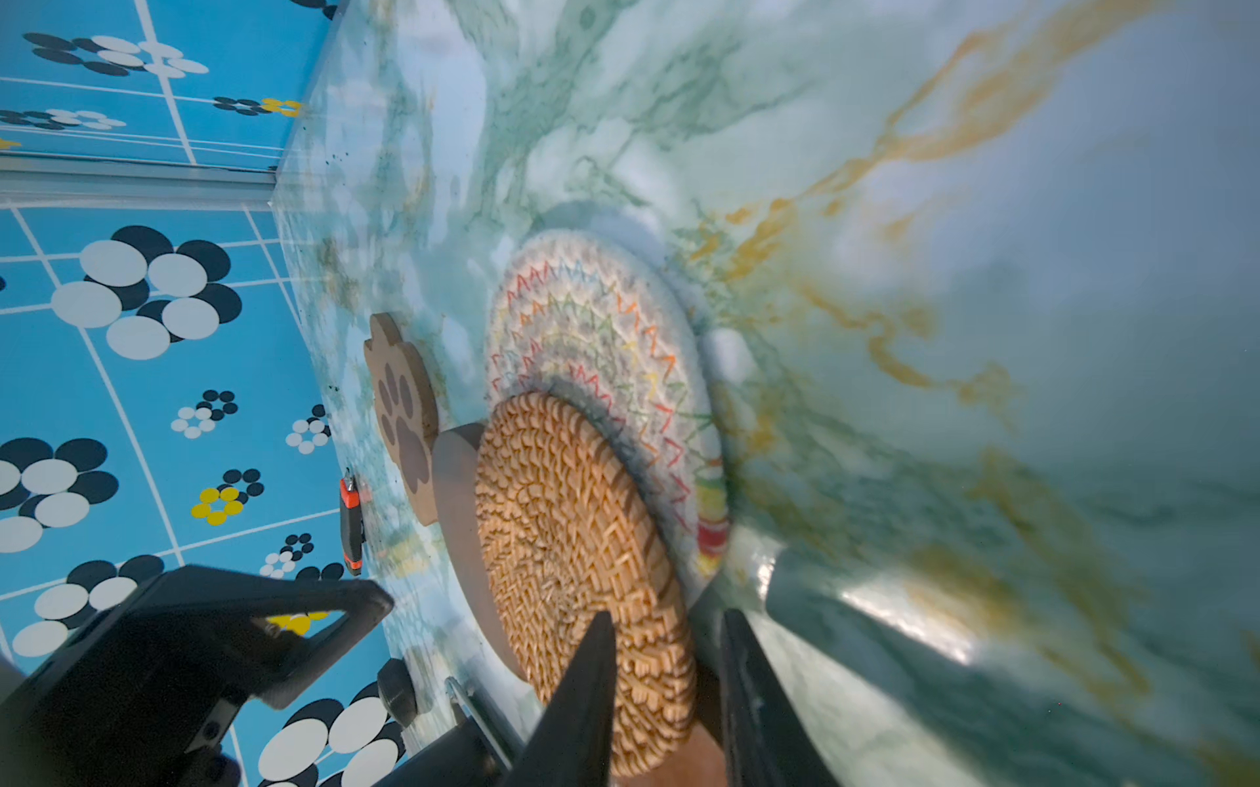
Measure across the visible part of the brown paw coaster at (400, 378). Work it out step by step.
True size ≈ 12.2 cm
Opposite edges: (386, 314), (428, 524)
Size in the image = √((428 - 386)² + (524 - 314)²) = 214 px
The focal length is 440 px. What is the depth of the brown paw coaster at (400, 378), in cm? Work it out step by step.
Depth = focal length × true size / size in the image = 440 × 12.2 / 214 = 25.1 cm
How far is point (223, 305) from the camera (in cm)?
56.0
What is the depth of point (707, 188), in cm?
8.5
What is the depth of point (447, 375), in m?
0.213
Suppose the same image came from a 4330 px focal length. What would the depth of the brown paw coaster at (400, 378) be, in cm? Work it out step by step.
Depth = focal length × true size / size in the image = 4330 × 12.2 / 214 = 246.9 cm
